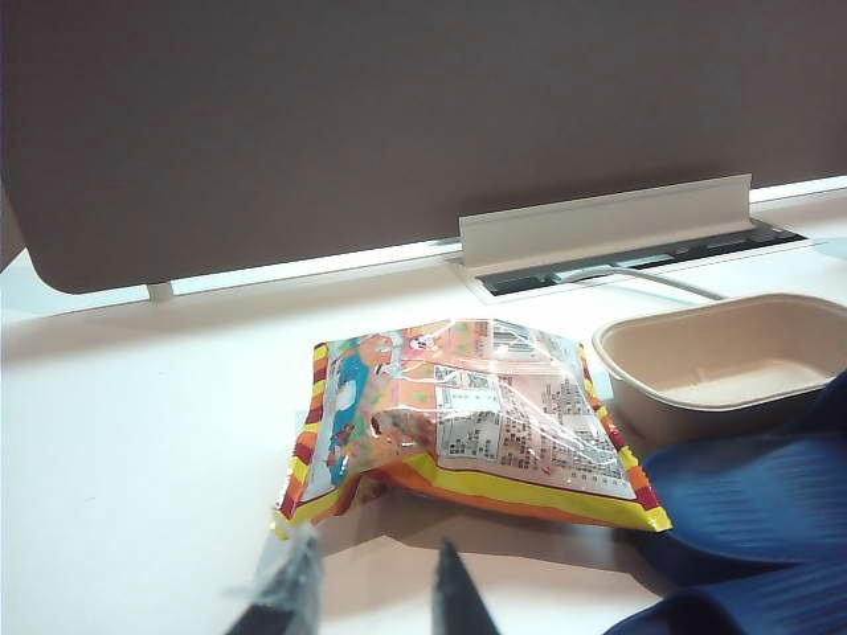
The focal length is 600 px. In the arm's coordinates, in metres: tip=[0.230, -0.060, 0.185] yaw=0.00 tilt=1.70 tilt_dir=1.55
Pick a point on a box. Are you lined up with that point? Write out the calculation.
Box: at (728, 364)
Where the gripper would land if lowered straight down: below the image
Error right in the image ≈ 0.204 m
Error up in the image ≈ 0.315 m
Image right, in the arm's axes = (cos(yaw), sin(yaw)) = (cos(0.00), sin(0.00)) = (1.000, 0.000)
Image up, in the arm's axes = (-sin(yaw), cos(yaw)) = (0.000, 1.000)
Move = error right * image right + error up * image up = 0.204 * (1.000, 0.000) + 0.315 * (0.000, 1.000) = (0.204, 0.315) m
New position = tip + move = (0.230, -0.060) + (0.204, 0.315) = (0.434, 0.255) m
Length of the move = sqrt(0.204^2 + 0.315^2) = 0.375 m
Lined up (within 0.02 m)? 0.375 >= 0.02, so no
